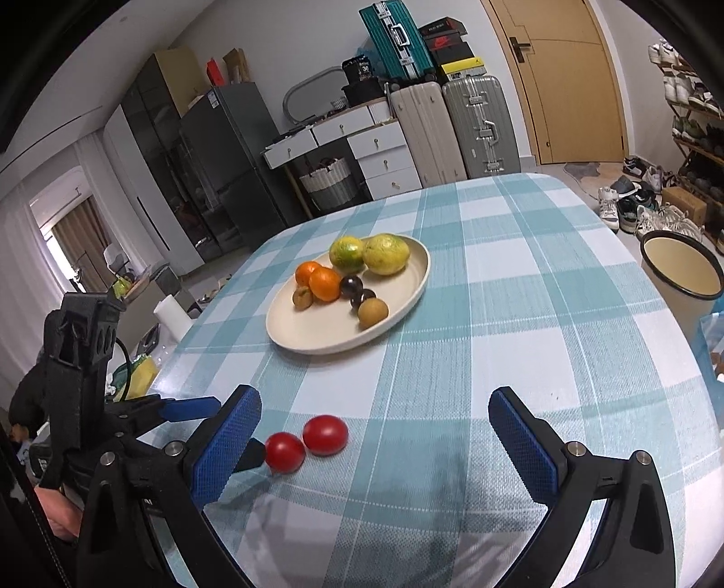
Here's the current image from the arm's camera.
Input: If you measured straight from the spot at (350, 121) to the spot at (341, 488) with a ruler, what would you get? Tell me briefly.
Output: roughly 1.8 m
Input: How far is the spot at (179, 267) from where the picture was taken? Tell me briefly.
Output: Its depth is about 2.6 m.
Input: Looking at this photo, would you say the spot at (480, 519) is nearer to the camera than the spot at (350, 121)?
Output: yes
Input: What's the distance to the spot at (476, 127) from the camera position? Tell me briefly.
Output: 1.3 m, roughly.
